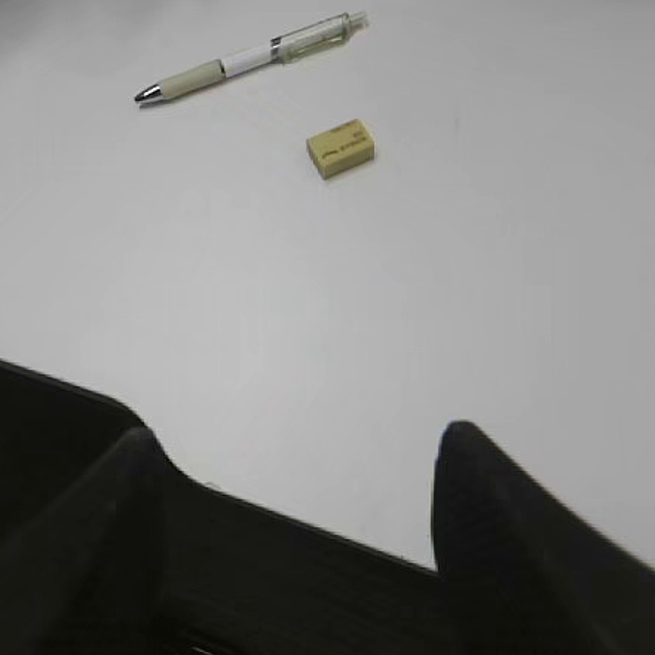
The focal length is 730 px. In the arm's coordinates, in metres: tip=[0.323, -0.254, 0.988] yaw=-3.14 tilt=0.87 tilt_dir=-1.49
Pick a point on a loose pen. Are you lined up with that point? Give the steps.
Loose pen: pixel (250, 58)
Spot straight below the gripper: (361, 645)
Gap right in the picture ≈ -0.043 m
Gap up in the picture ≈ 0.295 m
Picture right, in the arm's axes = (cos(yaw), sin(yaw)) = (cos(-3.14), sin(-3.14)) = (-1.000, -0.002)
Picture up, in the arm's axes = (-sin(yaw), cos(yaw)) = (0.002, -1.000)
Move = gap right × picture right + gap up × picture up = -0.043 × (-1.000, -0.002) + 0.295 × (0.002, -1.000) = (0.044, -0.295) m
Target = tip + move = (0.323, -0.254) + (0.044, -0.295) = (0.367, -0.549) m
Length of the move = √(0.044² + (-0.295)²) = 0.298 m
Lined up (within 0.02 m)? 0.298 ≥ 0.02, so no
